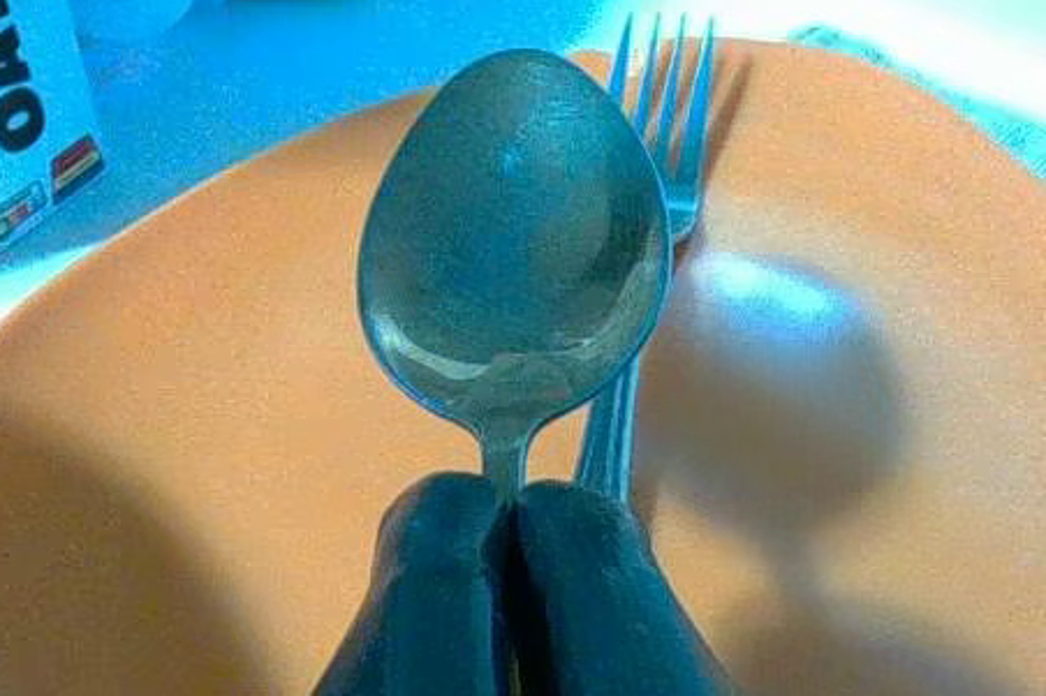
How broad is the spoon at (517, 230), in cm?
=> 4.4
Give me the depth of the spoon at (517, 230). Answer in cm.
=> 12.9
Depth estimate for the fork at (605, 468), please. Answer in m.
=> 0.163
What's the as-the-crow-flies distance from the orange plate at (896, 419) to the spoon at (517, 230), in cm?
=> 8.7
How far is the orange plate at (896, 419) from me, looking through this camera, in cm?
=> 17.1
